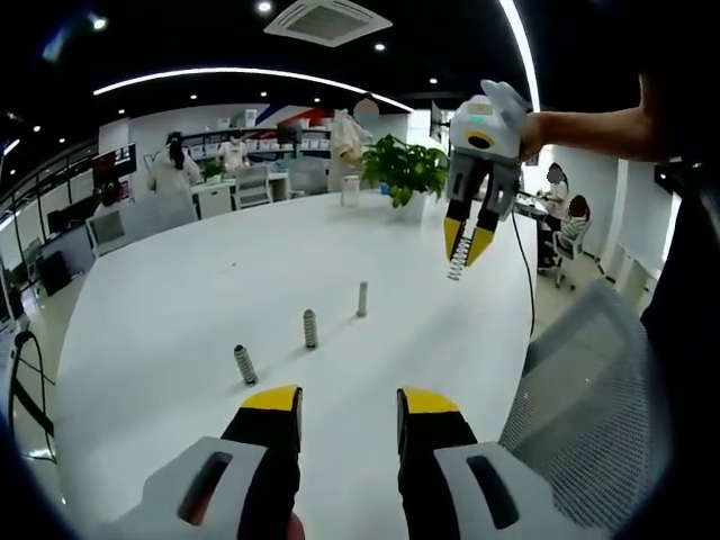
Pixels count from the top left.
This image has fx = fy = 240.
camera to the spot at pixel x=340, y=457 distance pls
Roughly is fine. 18 cm, roughly.
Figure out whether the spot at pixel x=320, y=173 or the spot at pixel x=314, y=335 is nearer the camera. Looks like the spot at pixel x=314, y=335.
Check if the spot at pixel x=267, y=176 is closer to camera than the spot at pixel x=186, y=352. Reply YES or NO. NO
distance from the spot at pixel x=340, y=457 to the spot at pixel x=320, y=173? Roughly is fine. approx 332 cm
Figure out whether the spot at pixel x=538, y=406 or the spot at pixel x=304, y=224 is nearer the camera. The spot at pixel x=538, y=406 is the nearer one.
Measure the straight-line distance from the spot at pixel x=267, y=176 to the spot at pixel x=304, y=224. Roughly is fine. ~246 cm
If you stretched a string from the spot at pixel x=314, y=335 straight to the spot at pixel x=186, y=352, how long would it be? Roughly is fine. They're about 19 cm apart.
